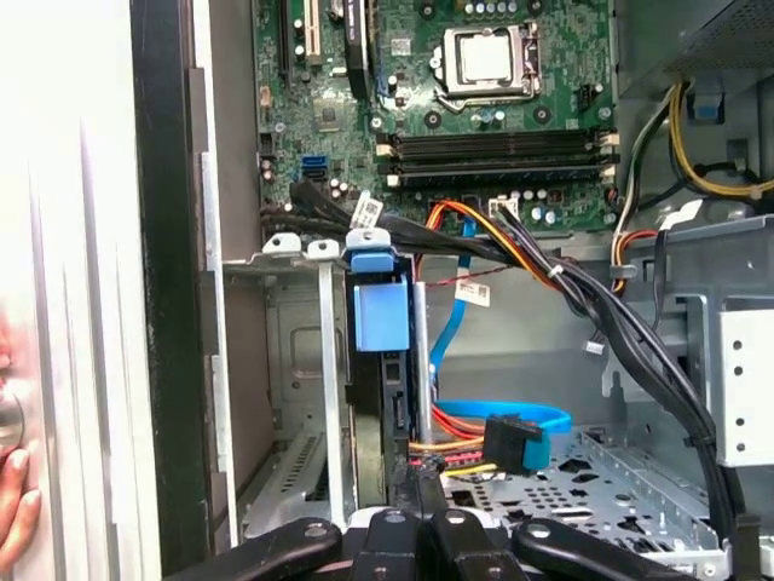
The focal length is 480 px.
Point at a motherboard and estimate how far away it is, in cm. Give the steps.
Pixel: (413, 103)
Edge pixels: (259, 116), (613, 116)
Span in the image = 613 − 259 = 354 px
Actual span ≈ 24.2 cm
Distance = focal length × actual span ÷ span in the image = 480 × 24.2 ÷ 354 = 32.8 cm
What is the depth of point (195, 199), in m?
0.176
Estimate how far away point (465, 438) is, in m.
0.235
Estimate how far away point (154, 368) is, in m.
0.173
